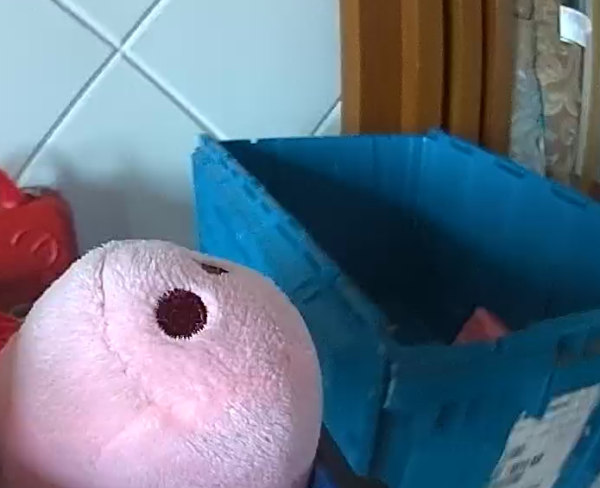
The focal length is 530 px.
closest between the surface at (28, 384) and the blue crate at (498, 301): surface at (28, 384)
range to the surface at (483, 22) (metres): 1.109
the surface at (366, 405) distance to camera (metres): 0.299
the surface at (483, 92) distance to camera (metres): 1.179
sensor-to-surface at (71, 122) distance (metres): 0.800
the surface at (139, 296)/the surface at (74, 171) farther from lens: surface at (74, 171)
